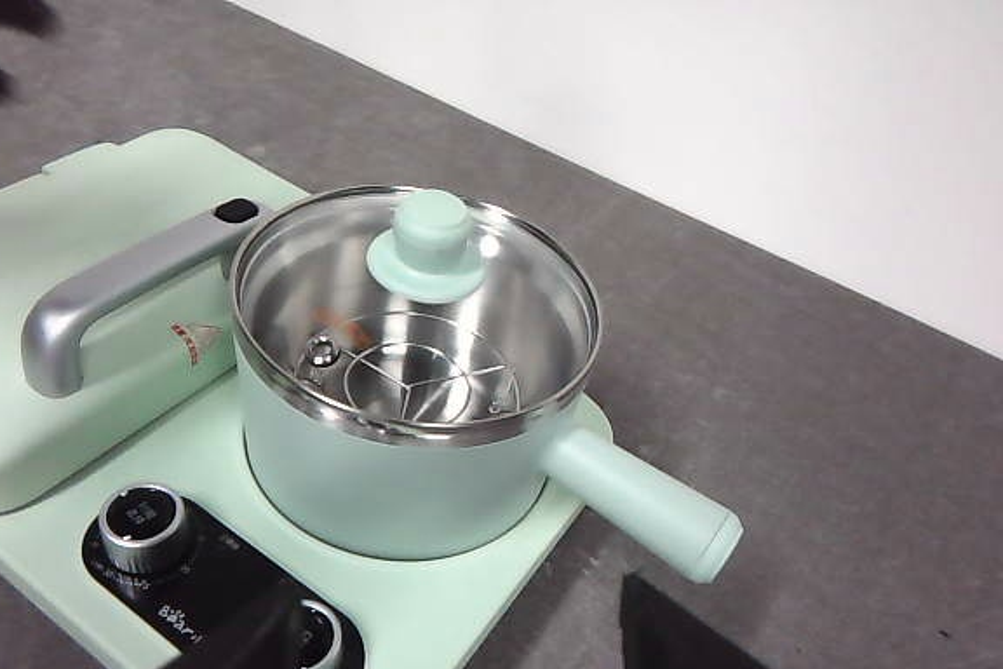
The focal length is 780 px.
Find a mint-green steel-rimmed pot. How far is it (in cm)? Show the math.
Location: (417, 330)
Edges: (475, 545), (500, 210)
Size in the image = sqrt((500 - 475)^2 + (545 - 210)^2) = 336 px
True size: about 15.8 cm
Depth = focal length * true size / size in the image = 780 * 15.8 / 336 = 36.7 cm
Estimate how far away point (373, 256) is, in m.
0.332
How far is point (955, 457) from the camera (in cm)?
53.1
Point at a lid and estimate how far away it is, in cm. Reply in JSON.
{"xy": [493, 340], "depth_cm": 38.2}
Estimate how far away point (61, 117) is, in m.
0.660
